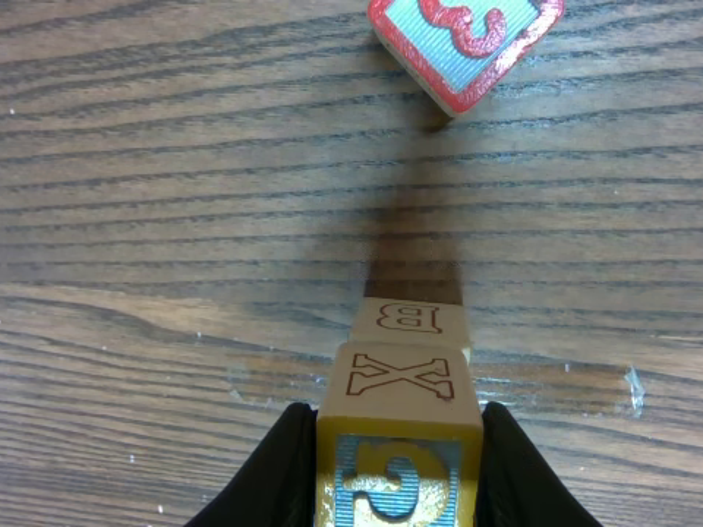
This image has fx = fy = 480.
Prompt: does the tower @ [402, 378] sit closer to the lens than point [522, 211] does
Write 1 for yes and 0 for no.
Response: 1

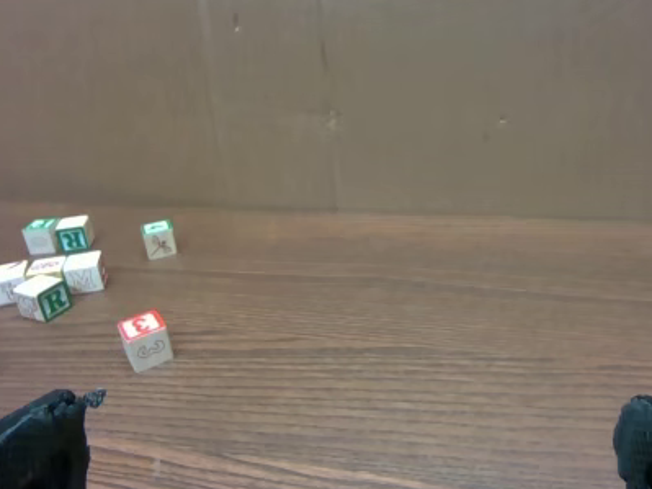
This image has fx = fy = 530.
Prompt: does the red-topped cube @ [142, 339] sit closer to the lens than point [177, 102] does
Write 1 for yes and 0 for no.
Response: 1

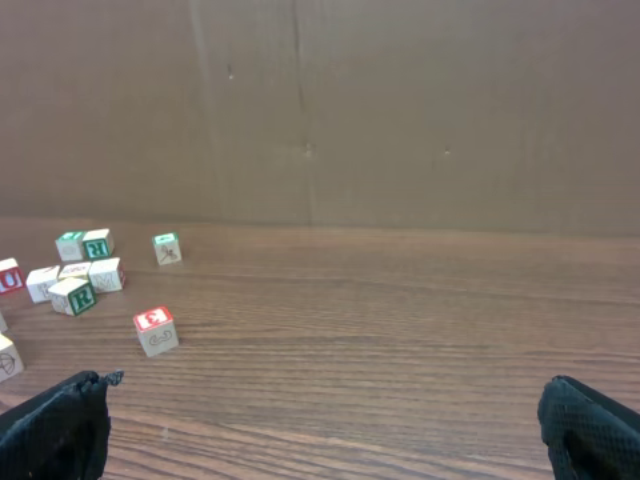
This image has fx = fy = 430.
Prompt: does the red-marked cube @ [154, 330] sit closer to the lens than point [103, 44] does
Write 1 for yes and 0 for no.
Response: 1

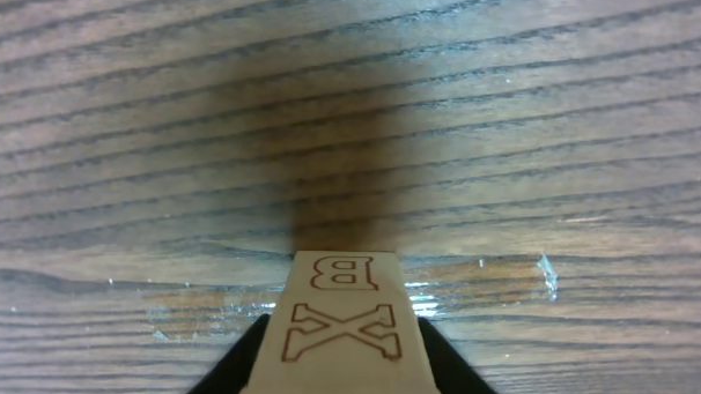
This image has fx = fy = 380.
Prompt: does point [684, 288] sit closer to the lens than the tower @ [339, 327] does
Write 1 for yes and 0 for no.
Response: 0

